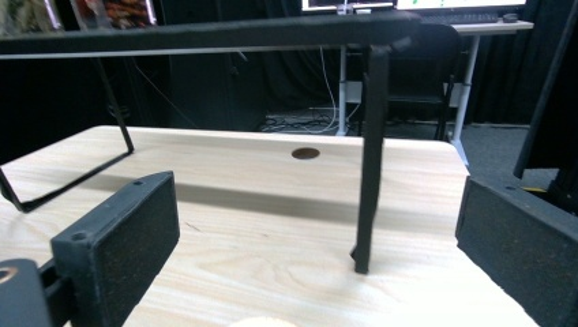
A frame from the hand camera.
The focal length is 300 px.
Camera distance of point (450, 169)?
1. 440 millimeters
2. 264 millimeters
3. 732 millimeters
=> 1
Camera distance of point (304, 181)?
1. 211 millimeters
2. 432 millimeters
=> 2
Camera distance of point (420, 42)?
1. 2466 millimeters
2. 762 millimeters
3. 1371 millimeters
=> 3
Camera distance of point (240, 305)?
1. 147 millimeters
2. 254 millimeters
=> 2
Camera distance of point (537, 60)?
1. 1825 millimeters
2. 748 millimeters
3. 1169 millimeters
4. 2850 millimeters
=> 1
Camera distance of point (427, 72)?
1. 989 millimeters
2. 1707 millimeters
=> 2
